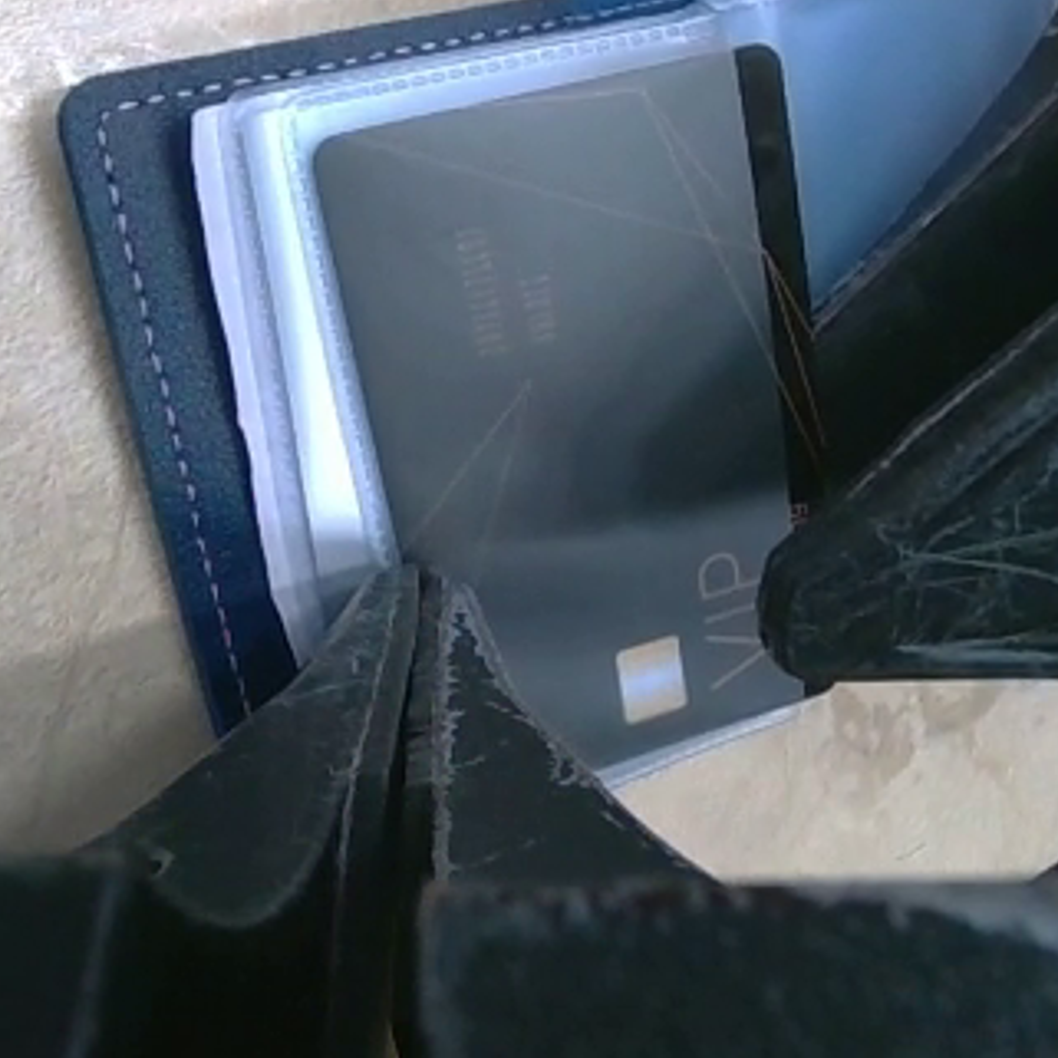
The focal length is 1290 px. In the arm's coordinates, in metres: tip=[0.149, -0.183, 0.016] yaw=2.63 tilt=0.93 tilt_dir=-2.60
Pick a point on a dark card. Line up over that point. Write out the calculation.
Dark card: at (568, 262)
Spot straight below the gripper: (385, 595)
Error right in the image ≈ 0.013 m
Error up in the image ≈ 0.040 m
Image right, in the arm's axes = (cos(yaw), sin(yaw)) = (cos(2.63), sin(2.63)) = (-0.872, 0.490)
Image up, in the arm's axes = (-sin(yaw), cos(yaw)) = (-0.490, -0.872)
Move = error right · image right + error up · image up = 0.013 · (-0.872, 0.490) + 0.040 · (-0.490, -0.872) = (-0.031, -0.029) m
Goal = tip + move = (0.149, -0.183) + (-0.031, -0.029) = (0.118, -0.212) m
Length of the move = √((-0.031)² + (-0.029)²) = 0.042 m
Lined up to begin with (within 0.02 m)? 0.042 ≥ 0.02, so no
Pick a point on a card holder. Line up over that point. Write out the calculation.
Card holder: at (126, 120)
Spot straight below the gripper: (385, 595)
Error right in the image ≈ -0.033 m
Error up in the image ≈ 0.053 m
Image right, in the arm's axes = (cos(yaw), sin(yaw)) = (cos(2.63), sin(2.63)) = (-0.872, 0.490)
Image up, in the arm's axes = (-sin(yaw), cos(yaw)) = (-0.490, -0.872)
Move = error right · image right + error up · image up = -0.033 · (-0.872, 0.490) + 0.053 · (-0.490, -0.872) = (0.003, -0.062) m
Goal = tip + move = (0.149, -0.183) + (0.003, -0.062) = (0.152, -0.245) m
Length of the move = √(0.003² + (-0.062)²) = 0.062 m
Lined up to begin with (within 0.02 m)? 0.062 ≥ 0.02, so no
